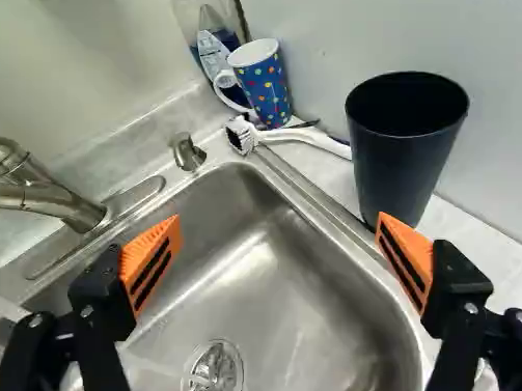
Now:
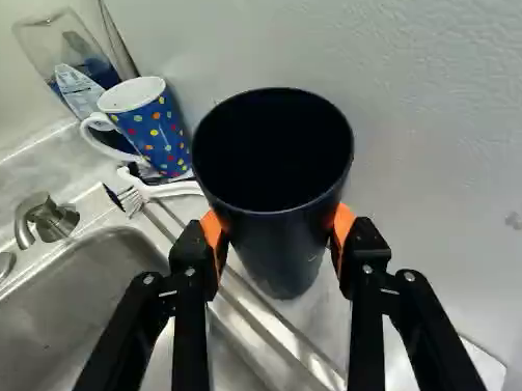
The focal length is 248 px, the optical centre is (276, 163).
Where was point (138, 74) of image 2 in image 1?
[250, 40]
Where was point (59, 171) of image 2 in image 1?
[191, 120]
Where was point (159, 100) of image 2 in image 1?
[274, 56]
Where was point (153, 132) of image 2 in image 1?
[267, 84]
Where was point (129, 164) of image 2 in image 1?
[243, 114]
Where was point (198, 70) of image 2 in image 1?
[315, 23]
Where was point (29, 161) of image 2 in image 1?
[172, 110]
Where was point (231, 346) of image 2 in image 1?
[333, 250]
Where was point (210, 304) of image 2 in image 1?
[313, 219]
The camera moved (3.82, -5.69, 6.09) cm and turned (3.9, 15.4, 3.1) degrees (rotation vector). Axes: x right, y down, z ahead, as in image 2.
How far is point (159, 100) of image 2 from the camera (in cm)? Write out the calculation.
Same point in image 1: (274, 56)
Lens distortion: small
Without the rotation = (274, 56) rotated by (-3.9, -15.4, -3.1) degrees = (201, 74)
Shift in x = 201 - 159 = 42 px
Pixels from centre = 201 - 276 = -75 px
Depth = (focal length * move right - pixels from centre * move ahead) / shift = (248 * 3.82 - (-75) * 6.09) / 42 = (947.36 - (-456.75)) / 42 = 1404.11 / 42 = 33.4 cm
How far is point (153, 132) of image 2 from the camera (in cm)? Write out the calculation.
Same point in image 1: (267, 84)
Lens distortion: small
Without the rotation = (267, 84) rotated by (-3.9, -15.4, -3.1) degrees = (195, 101)
Shift in x = 195 - 153 = 42 px
Pixels from centre = 195 - 276 = -81 px
Depth = (focal length * move right - pixels from centre * move ahead) / shift = (248 * 3.82 - (-81) * 6.09) / 42 = (947.36 - (-493.29)) / 42 = 1440.65 / 42 = 34.3 cm
